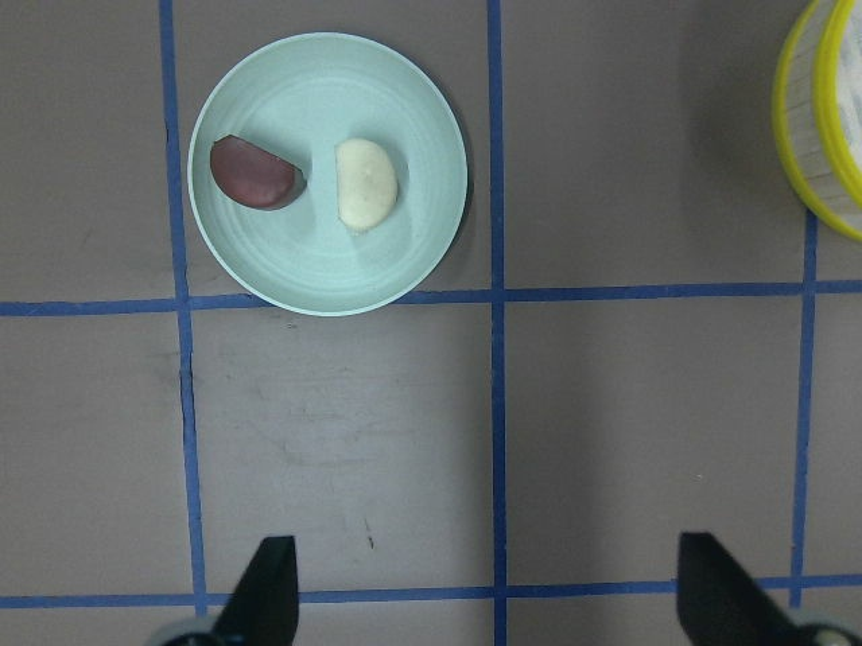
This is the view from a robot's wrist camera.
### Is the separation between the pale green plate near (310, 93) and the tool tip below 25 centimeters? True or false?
false

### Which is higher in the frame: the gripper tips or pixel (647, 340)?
pixel (647, 340)

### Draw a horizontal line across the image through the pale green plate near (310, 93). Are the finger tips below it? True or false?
true

